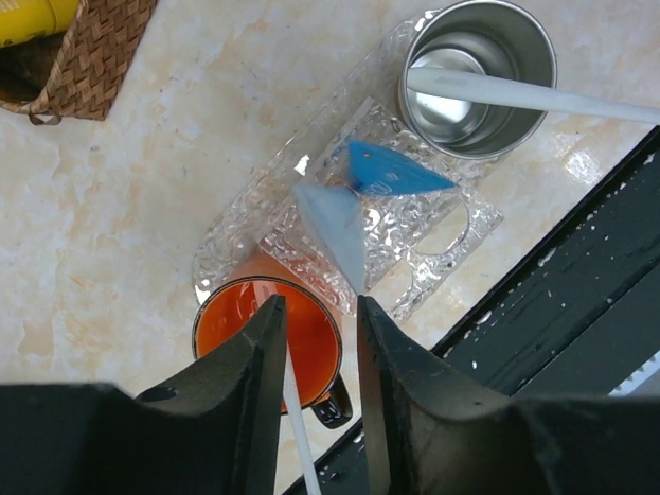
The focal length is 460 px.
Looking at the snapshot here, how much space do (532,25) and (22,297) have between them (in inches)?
15.78

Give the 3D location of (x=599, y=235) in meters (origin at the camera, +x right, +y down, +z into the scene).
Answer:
(0.195, -0.008, 0.334)

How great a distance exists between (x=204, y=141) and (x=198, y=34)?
72mm

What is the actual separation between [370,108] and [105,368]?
0.965ft

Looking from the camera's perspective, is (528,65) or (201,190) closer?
(528,65)

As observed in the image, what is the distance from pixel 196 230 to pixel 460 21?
225mm

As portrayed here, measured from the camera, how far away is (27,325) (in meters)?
0.365

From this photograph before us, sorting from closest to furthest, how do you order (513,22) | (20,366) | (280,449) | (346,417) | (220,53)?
(280,449), (513,22), (346,417), (220,53), (20,366)

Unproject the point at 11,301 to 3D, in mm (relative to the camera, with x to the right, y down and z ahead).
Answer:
(-258, 44, 361)

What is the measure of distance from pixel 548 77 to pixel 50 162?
336mm

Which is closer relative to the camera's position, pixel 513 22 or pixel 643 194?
pixel 513 22

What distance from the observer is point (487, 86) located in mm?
238

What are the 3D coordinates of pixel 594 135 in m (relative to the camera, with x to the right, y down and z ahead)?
(0.184, -0.078, 0.319)

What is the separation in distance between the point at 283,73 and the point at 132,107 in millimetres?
111

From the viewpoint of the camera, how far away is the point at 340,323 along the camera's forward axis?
0.274 metres

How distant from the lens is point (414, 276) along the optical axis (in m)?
0.264

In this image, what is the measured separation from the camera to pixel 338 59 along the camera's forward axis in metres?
0.313

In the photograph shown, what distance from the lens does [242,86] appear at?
319 millimetres

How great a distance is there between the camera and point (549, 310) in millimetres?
347

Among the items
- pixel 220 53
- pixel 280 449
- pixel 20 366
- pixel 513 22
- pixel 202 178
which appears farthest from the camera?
pixel 20 366

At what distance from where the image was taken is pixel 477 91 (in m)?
0.240

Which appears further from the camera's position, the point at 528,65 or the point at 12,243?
the point at 12,243

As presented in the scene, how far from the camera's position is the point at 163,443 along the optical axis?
0.031m
